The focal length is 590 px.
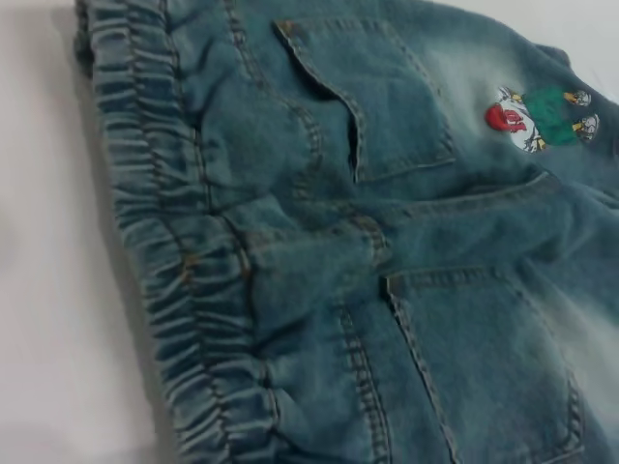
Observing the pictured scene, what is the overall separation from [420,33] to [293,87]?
0.565 ft

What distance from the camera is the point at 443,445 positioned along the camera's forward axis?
290 mm

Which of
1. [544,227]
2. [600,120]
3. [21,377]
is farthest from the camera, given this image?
[600,120]

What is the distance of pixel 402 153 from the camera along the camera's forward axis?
0.394 metres

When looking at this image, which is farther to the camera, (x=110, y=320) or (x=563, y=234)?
(x=563, y=234)

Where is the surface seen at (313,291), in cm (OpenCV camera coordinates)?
(0.5, 2.6, 27.0)

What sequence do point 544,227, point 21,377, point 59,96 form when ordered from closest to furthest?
point 21,377 < point 59,96 < point 544,227

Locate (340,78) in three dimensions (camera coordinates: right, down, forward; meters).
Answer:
(0.024, -0.100, 0.377)

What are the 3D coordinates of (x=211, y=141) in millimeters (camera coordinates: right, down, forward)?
(-45, -46, 287)

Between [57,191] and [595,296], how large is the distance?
34.1 centimetres

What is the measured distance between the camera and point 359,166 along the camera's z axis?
35.2 centimetres

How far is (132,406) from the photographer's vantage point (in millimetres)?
238

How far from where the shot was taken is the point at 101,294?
0.249 metres

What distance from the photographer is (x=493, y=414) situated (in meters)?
0.321

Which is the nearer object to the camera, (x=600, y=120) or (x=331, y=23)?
(x=331, y=23)

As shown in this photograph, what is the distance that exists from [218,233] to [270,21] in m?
0.164

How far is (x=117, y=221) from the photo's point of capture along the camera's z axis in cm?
25.1

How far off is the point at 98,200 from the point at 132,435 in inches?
4.02

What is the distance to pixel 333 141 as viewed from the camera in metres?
0.329

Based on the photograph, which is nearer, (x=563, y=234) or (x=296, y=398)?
(x=296, y=398)

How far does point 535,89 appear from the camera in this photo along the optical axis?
55.8 centimetres

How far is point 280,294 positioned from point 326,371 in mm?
43

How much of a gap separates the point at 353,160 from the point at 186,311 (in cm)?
15.2
